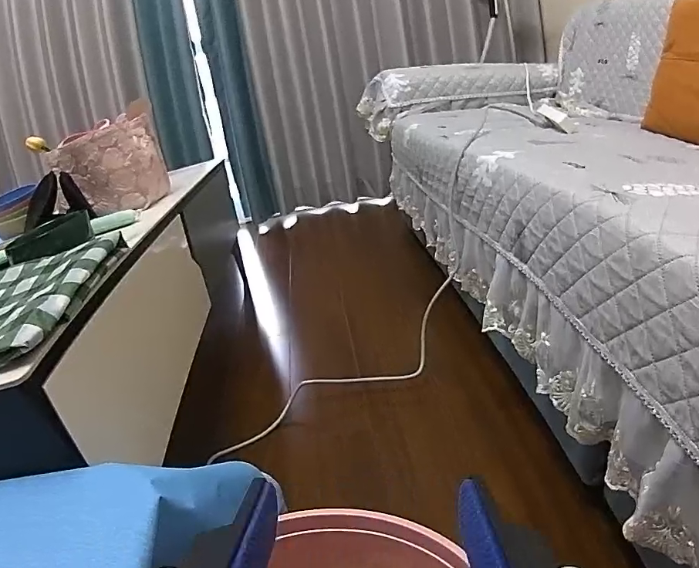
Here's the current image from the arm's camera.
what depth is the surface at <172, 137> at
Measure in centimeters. 193.3
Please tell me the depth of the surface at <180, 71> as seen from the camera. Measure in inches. 71.9
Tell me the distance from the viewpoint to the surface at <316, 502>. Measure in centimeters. 64.3
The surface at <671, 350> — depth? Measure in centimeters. 31.9
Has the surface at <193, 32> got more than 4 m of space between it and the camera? Nope
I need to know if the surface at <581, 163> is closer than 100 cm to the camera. Yep
